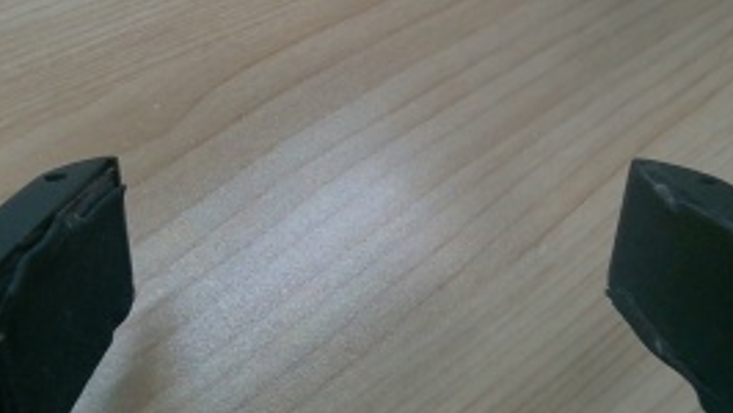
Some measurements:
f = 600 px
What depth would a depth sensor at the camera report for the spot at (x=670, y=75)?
6.6 inches
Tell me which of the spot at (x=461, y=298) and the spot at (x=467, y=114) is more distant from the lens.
the spot at (x=467, y=114)
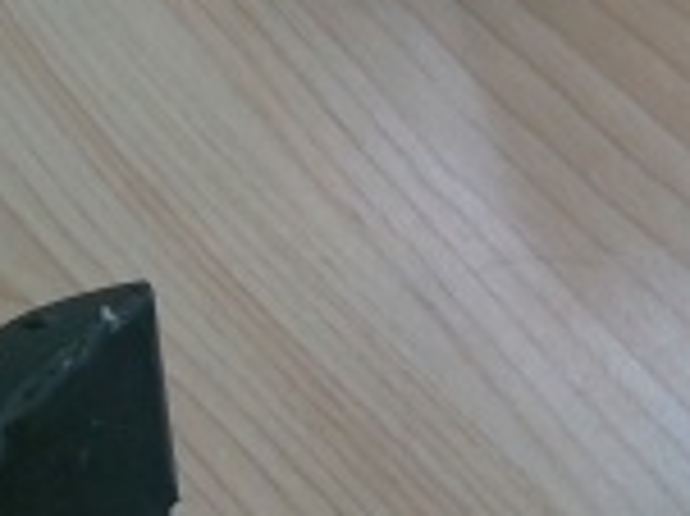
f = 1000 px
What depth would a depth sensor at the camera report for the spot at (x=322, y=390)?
6.5 inches
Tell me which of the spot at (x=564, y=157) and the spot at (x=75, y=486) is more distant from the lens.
the spot at (x=564, y=157)
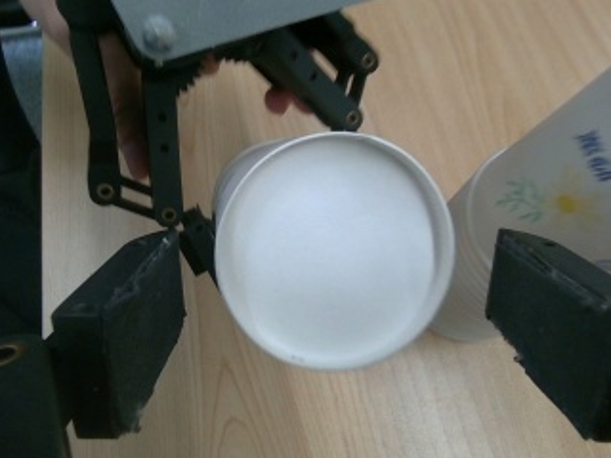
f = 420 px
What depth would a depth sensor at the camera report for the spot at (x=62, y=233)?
10.1 inches
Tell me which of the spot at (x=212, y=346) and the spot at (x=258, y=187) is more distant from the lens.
the spot at (x=212, y=346)
